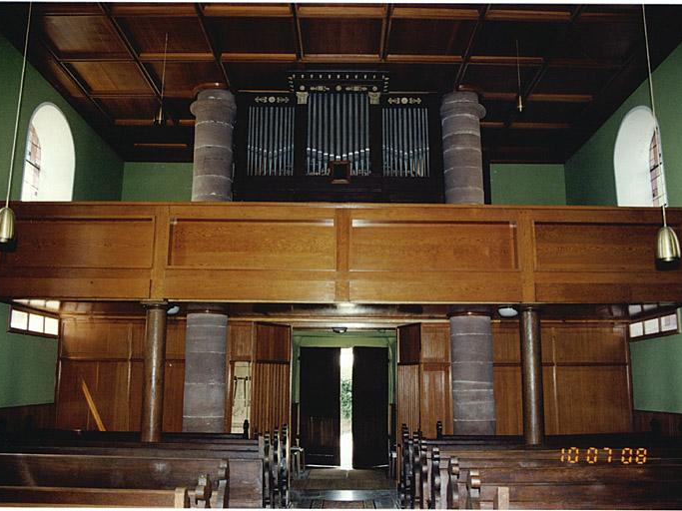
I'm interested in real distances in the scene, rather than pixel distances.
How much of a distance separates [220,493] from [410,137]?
7.59 metres

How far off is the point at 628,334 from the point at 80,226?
974cm

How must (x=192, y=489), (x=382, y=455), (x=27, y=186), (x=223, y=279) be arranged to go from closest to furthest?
(x=192, y=489) → (x=223, y=279) → (x=27, y=186) → (x=382, y=455)

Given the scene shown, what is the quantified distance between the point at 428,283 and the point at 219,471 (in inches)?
159

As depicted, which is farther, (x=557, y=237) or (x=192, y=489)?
(x=557, y=237)

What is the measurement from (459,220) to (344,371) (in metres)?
10.1

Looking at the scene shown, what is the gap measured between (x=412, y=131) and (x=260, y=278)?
4445mm

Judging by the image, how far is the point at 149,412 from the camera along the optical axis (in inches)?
329

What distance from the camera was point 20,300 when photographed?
28.7 feet

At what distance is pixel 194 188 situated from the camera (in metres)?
10.4

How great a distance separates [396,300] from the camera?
27.3ft

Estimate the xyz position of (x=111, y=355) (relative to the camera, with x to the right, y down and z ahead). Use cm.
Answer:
(-442, 193, 1191)

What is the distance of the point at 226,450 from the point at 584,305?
207 inches

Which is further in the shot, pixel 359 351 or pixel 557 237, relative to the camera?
pixel 359 351

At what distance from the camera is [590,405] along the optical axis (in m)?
11.8

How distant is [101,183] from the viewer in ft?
42.0

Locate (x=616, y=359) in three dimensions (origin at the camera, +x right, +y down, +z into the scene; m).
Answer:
(5.18, 1.96, 11.81)

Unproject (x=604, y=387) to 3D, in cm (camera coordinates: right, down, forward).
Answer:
(495, 249, 1179)

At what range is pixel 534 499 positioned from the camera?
19.5ft

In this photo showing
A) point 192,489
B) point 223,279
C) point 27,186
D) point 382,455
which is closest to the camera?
point 192,489

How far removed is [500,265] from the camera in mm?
8466

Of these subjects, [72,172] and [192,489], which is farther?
[72,172]

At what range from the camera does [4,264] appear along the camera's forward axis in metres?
8.40
